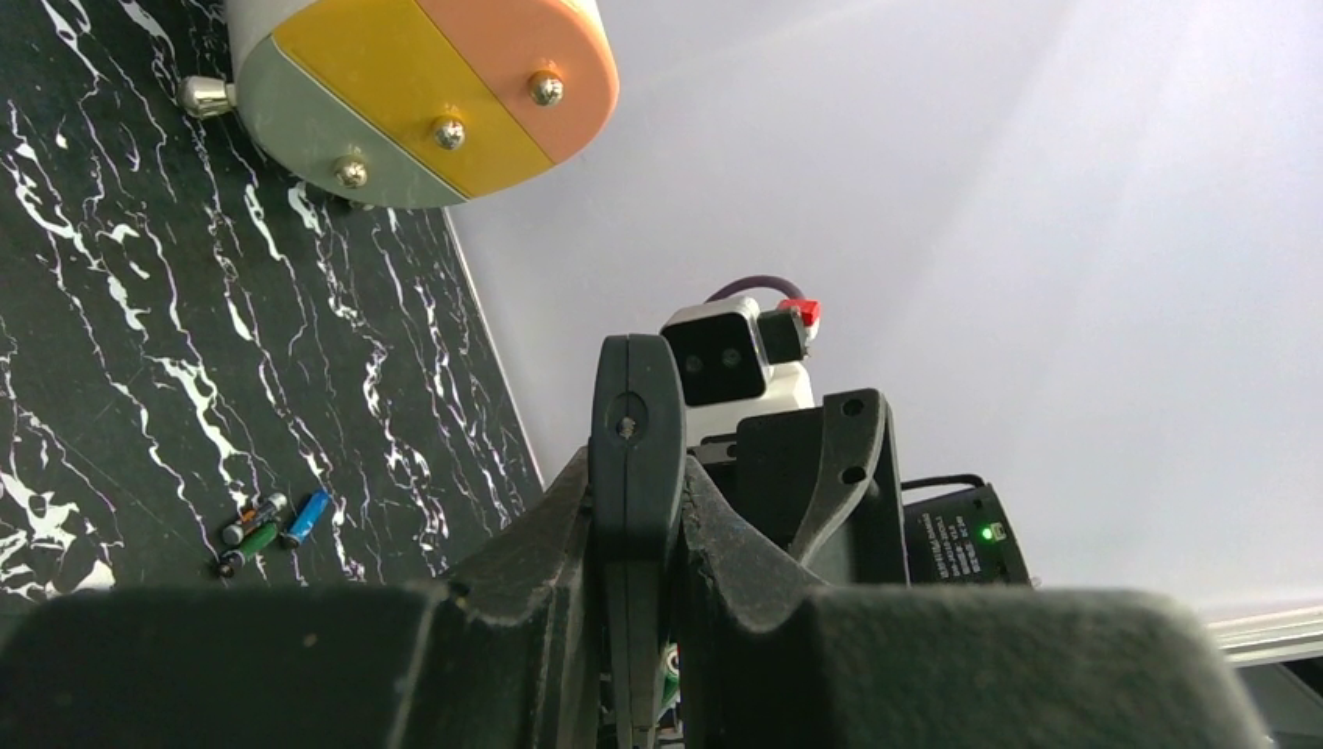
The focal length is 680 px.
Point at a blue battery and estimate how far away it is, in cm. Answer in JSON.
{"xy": [319, 500], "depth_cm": 42.5}
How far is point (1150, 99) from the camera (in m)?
0.65
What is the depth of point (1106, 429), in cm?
74.6
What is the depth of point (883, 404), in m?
0.24
